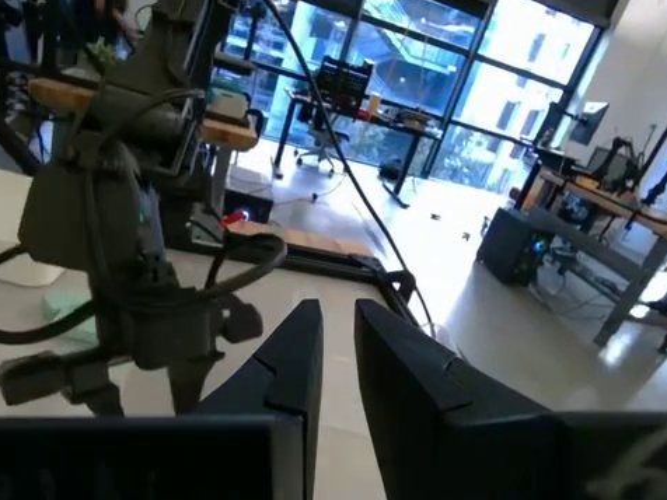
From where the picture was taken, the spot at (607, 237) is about 11.4ft away.
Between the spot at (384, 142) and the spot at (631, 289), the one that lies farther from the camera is the spot at (384, 142).
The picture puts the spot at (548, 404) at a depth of 7.1ft.
